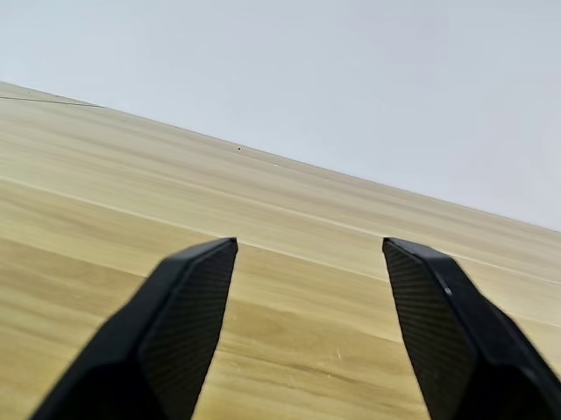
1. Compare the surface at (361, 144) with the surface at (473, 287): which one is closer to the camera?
the surface at (473, 287)
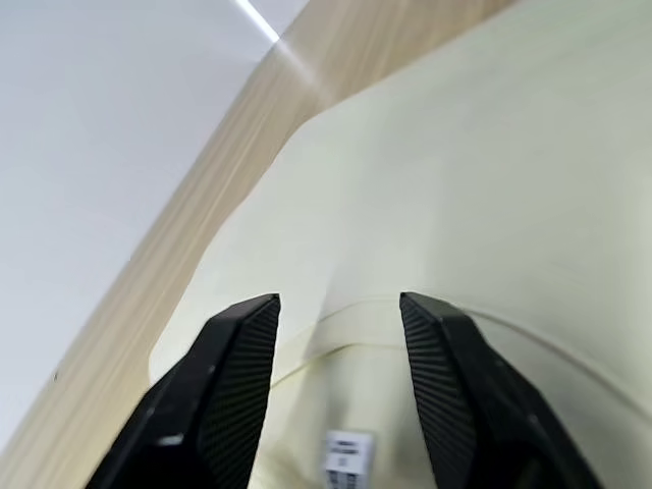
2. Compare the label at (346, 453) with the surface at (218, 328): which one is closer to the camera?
the surface at (218, 328)
